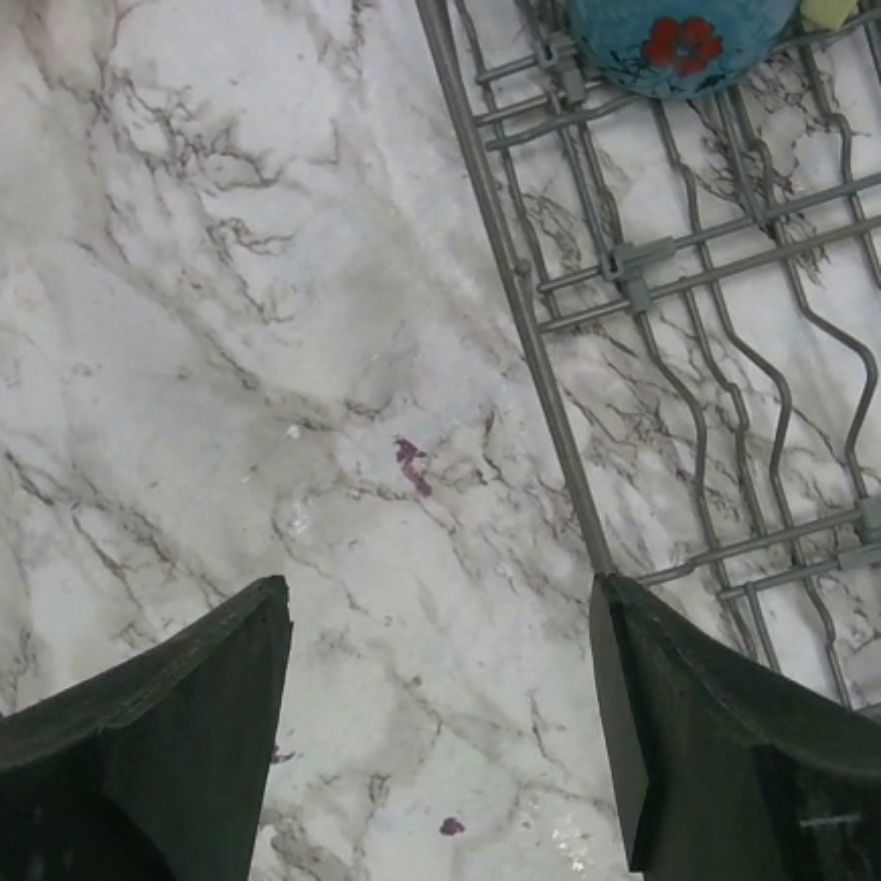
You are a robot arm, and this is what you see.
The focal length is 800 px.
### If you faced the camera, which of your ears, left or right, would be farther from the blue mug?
right

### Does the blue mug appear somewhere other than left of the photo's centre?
yes

